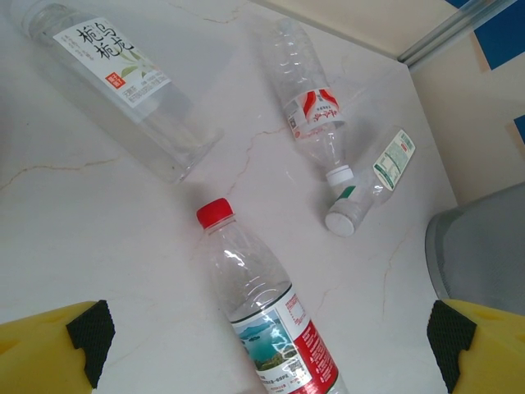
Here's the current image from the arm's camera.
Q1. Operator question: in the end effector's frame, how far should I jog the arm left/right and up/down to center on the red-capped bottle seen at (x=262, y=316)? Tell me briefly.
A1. You'd move 0.3 cm to the left and 13.3 cm down.

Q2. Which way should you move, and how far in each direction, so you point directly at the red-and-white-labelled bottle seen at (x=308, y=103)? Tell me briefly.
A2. Shift it 5.1 cm to the right and 0.4 cm up.

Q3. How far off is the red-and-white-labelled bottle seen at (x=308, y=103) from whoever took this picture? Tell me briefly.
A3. Maybe 39.6 cm.

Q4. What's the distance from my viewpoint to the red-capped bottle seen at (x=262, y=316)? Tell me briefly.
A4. Estimated at 26.7 cm.

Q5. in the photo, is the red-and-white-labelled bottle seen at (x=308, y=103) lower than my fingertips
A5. No.

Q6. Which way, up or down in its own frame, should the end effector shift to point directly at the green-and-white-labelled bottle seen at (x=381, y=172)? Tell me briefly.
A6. It's down in the gripper's frame.

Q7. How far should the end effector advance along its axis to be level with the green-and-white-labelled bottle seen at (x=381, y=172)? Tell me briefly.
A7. The green-and-white-labelled bottle seen at (x=381, y=172): 31.9 cm.

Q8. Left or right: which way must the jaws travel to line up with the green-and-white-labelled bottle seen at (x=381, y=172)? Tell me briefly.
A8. From what I can see, right.

